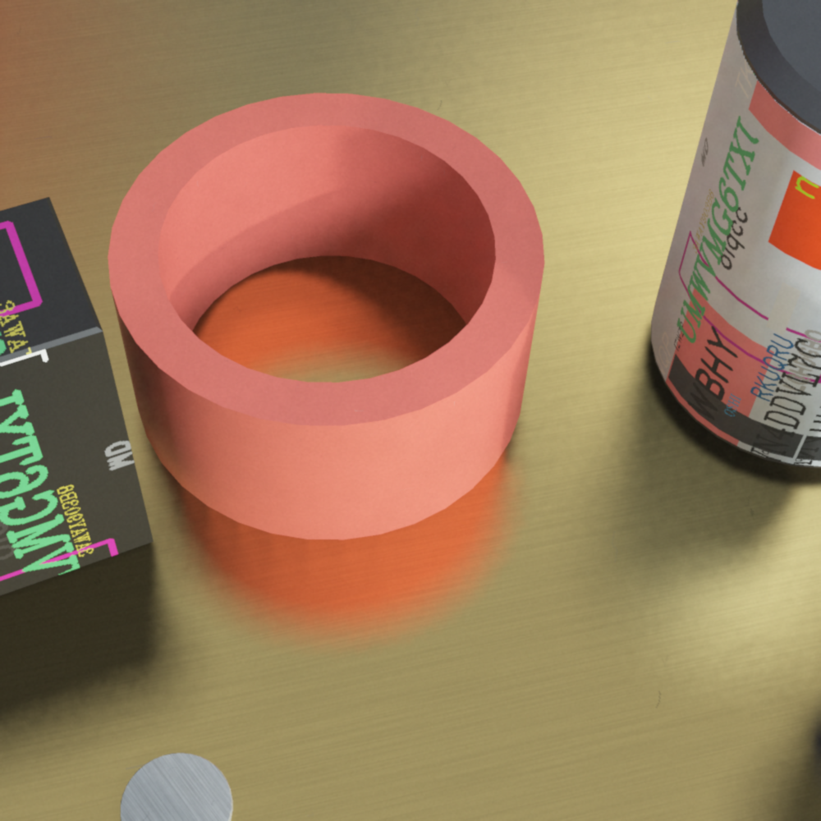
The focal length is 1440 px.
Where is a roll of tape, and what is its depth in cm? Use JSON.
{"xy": [329, 205], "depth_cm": 36.9}
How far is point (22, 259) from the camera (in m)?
0.276
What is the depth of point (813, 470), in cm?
35.2
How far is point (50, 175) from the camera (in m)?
0.399
